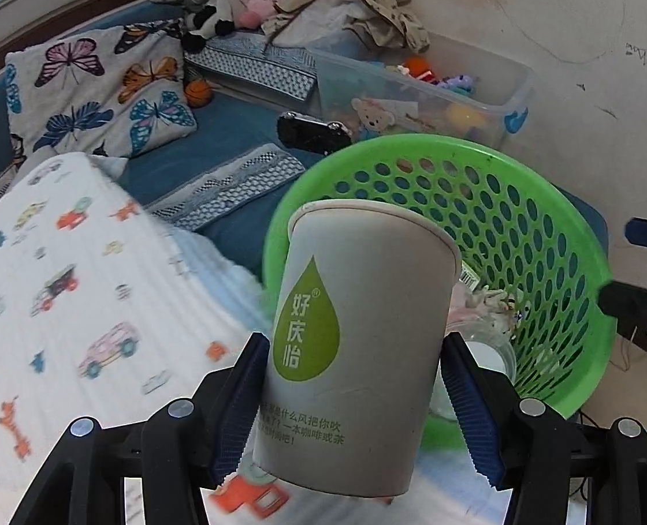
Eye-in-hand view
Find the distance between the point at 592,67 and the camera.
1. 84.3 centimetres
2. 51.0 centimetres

2

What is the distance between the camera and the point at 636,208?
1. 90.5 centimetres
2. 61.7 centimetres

2

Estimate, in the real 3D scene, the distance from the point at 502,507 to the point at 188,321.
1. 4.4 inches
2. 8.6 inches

2

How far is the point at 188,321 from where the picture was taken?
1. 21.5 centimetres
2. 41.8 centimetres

1

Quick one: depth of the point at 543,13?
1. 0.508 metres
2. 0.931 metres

1

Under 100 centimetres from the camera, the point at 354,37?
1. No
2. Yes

2

